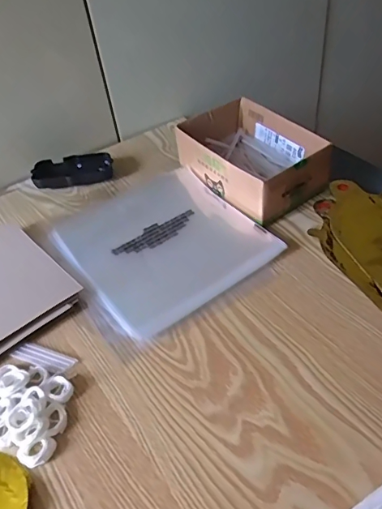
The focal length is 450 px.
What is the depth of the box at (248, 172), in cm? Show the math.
Endpoints: (192, 117), (311, 197)
Physical size: about 19.6 cm
Size in pixels = sqrt((311 - 192)^2 + (197 - 117)^2) = 143 px
Depth = focal length * physical size / size in pixels = 450 * 19.6 / 143 = 61.7 cm
